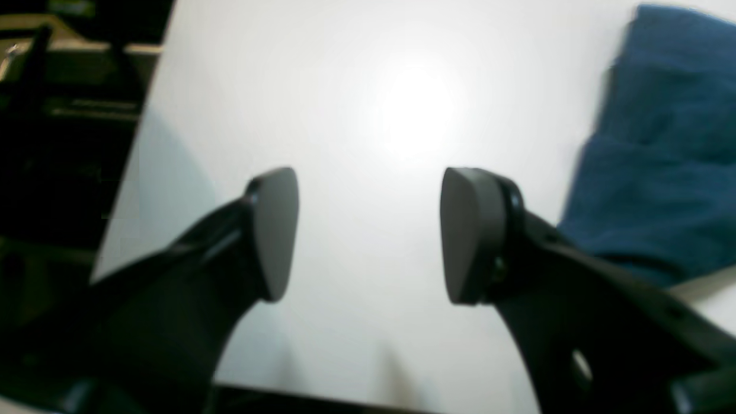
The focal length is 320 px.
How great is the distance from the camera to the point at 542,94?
0.258m

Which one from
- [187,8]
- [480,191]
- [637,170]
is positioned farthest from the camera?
[187,8]

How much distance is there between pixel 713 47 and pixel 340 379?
37.0 cm

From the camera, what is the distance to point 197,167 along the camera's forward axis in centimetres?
27.3

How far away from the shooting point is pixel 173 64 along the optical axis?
29.9 centimetres

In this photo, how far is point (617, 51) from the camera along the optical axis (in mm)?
259

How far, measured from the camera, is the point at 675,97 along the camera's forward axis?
0.762 ft

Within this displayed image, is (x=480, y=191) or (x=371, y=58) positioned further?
(x=371, y=58)

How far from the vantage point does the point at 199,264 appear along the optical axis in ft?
0.221

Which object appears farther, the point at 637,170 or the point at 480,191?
the point at 637,170

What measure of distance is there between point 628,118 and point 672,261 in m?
0.109

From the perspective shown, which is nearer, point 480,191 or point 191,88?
point 480,191

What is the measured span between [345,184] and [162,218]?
0.153 m

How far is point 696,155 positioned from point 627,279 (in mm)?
253

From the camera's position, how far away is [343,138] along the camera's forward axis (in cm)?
26.6

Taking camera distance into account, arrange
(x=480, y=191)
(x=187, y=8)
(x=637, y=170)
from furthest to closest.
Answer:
1. (x=187, y=8)
2. (x=637, y=170)
3. (x=480, y=191)

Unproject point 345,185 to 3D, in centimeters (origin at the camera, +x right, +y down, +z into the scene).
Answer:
(-1.8, -1.7, 25.7)

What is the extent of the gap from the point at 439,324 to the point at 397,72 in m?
0.206

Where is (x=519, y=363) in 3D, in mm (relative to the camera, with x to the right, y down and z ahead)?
(105, 109, 220)

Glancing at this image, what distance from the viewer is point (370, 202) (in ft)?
0.829

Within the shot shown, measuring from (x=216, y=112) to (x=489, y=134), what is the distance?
231mm

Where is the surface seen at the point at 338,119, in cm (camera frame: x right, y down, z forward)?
(-2.5, -7.3, 27.0)

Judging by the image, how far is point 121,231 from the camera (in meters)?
0.267
